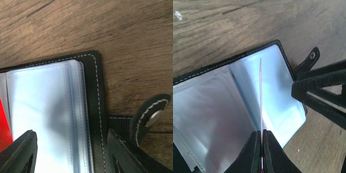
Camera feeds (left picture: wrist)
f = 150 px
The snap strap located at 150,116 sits 4.9 centimeters from the gripper's fingertips.
